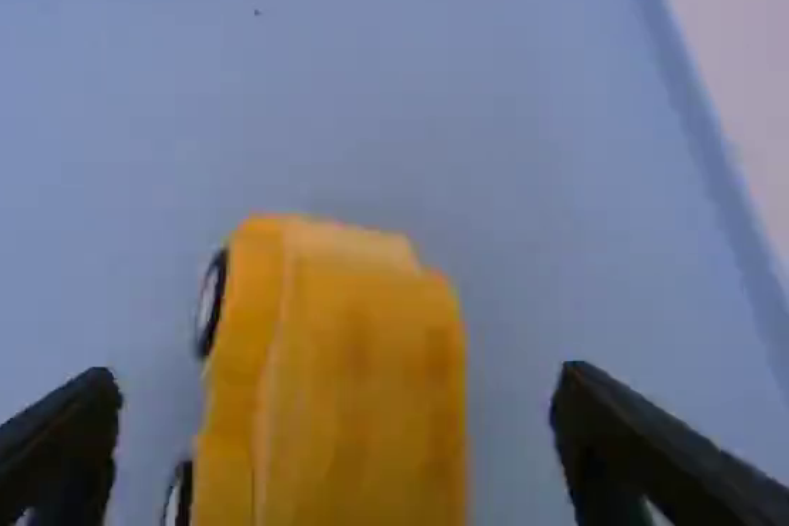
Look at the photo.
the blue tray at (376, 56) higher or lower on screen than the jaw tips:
higher
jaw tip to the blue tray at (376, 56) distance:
13.8 centimetres
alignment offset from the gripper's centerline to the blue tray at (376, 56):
1.3 centimetres right, 2.8 centimetres up
